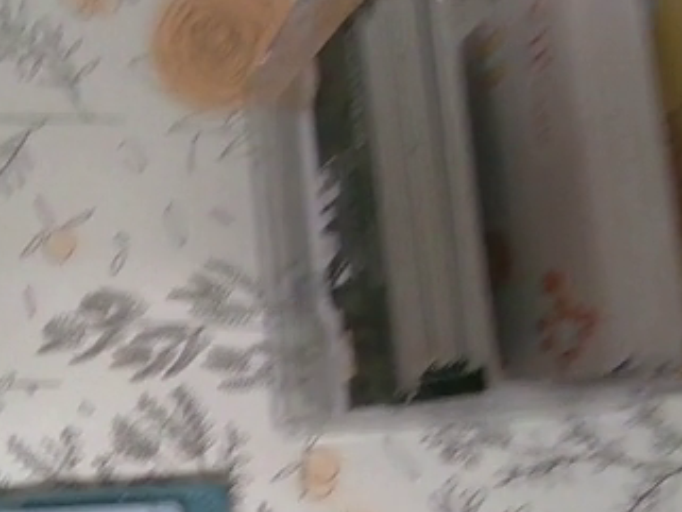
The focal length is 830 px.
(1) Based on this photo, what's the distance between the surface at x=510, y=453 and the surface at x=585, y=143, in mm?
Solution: about 91 mm
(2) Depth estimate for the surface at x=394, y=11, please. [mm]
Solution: about 191 mm
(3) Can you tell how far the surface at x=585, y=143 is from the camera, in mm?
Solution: about 177 mm
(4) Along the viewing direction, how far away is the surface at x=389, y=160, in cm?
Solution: about 18.4 cm
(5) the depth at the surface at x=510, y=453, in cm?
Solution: about 22.7 cm
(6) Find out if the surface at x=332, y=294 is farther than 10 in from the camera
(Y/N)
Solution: N
